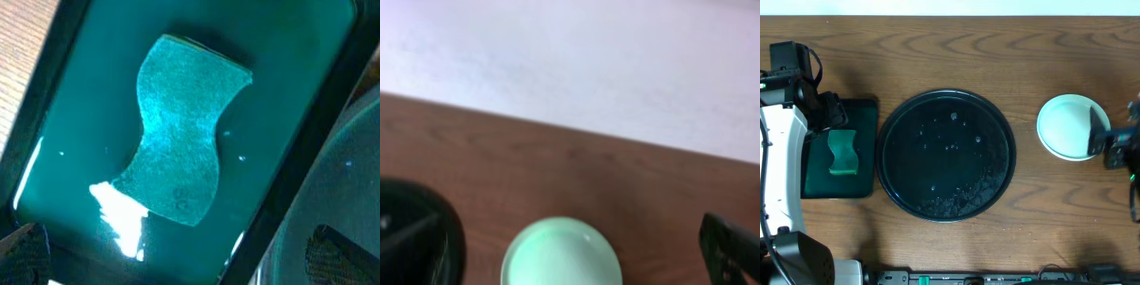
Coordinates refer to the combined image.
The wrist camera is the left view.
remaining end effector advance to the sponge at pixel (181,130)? 14.6 cm
